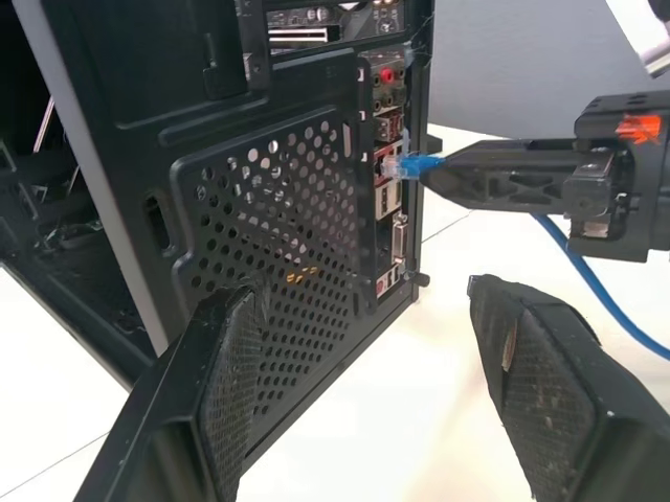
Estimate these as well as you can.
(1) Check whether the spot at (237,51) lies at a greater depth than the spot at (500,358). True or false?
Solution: True.
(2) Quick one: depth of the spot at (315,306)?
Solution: 21.9 cm.
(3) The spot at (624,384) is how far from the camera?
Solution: 6.0 cm.
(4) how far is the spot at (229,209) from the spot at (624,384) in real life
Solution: 13.3 cm.
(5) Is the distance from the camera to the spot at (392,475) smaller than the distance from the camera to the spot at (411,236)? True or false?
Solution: True.
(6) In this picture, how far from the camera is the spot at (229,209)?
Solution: 15.8 cm.
